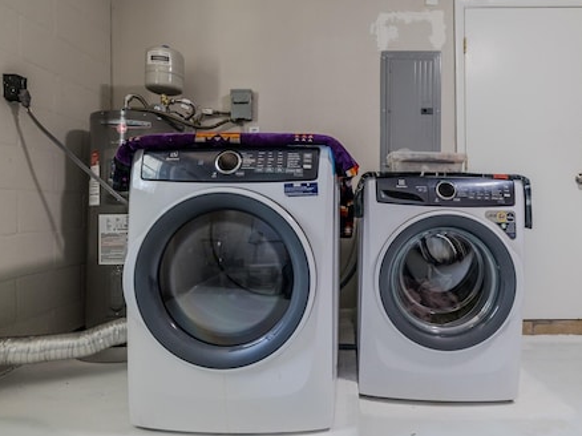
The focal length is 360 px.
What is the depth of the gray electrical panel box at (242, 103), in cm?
223.2
